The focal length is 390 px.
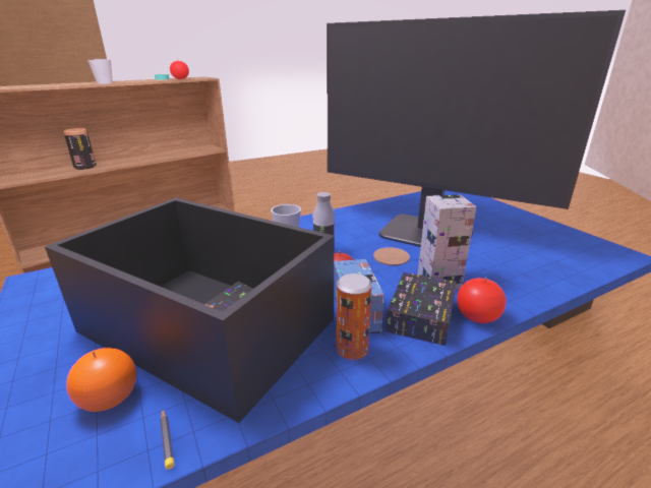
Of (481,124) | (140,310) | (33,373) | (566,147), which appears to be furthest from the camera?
(481,124)

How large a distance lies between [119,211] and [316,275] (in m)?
1.42

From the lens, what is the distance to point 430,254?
30.51 inches

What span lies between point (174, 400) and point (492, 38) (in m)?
0.89

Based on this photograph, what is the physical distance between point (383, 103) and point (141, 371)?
78.0cm

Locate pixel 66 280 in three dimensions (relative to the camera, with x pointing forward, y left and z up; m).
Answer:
(0.624, 0.414, -0.058)

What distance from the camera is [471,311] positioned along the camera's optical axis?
0.68 m

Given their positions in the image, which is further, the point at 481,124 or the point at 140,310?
the point at 481,124

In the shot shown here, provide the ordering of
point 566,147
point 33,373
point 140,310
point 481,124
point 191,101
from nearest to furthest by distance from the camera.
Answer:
point 140,310 → point 33,373 → point 566,147 → point 481,124 → point 191,101

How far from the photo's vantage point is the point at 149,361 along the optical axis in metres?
0.59

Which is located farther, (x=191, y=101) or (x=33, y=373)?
(x=191, y=101)

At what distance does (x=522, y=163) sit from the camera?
2.821 ft

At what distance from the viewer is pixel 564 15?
2.388ft

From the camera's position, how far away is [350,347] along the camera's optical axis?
607mm

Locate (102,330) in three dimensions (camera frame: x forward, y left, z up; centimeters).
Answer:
(63.1, 36.1, -14.1)

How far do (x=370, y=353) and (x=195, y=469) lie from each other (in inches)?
11.83

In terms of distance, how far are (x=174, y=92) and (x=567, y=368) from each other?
83.88 inches

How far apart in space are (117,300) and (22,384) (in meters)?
0.20

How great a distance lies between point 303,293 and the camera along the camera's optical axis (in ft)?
1.96

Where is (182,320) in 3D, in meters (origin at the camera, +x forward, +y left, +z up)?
(0.490, 0.179, -0.096)

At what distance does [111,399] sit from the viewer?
1.685 feet

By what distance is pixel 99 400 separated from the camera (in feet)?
1.66

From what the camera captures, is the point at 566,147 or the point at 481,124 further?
the point at 481,124
